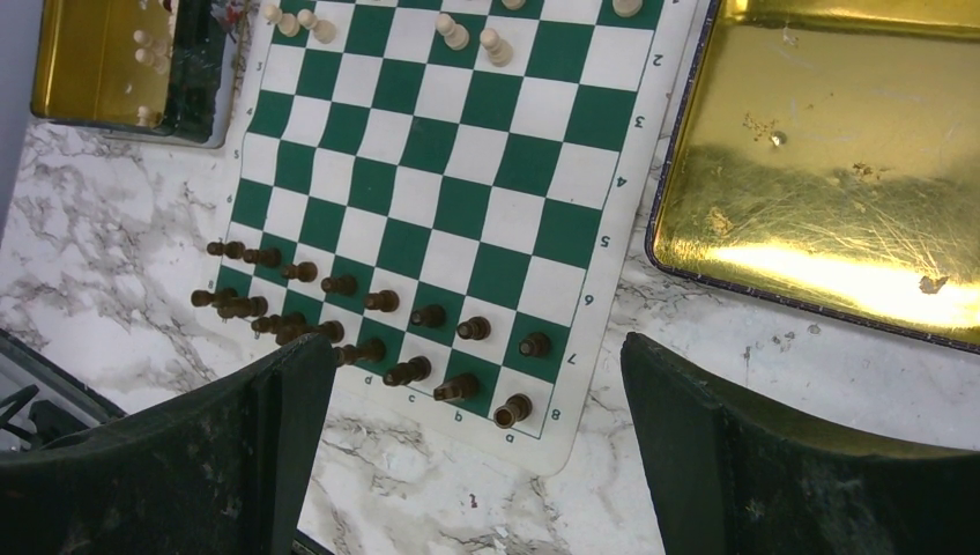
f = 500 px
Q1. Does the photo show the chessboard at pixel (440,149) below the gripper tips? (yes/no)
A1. no

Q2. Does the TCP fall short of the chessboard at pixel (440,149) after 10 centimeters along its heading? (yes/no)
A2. yes

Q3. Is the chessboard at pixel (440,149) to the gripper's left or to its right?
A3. left

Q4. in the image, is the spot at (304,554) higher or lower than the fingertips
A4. lower

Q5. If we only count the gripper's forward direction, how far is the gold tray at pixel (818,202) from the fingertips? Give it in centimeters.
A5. 11.8 centimeters

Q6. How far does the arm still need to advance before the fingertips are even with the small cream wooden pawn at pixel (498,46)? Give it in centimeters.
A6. 23.5 centimeters

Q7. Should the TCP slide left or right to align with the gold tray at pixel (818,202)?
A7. right

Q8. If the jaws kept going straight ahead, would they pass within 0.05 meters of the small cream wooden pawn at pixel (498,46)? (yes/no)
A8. yes

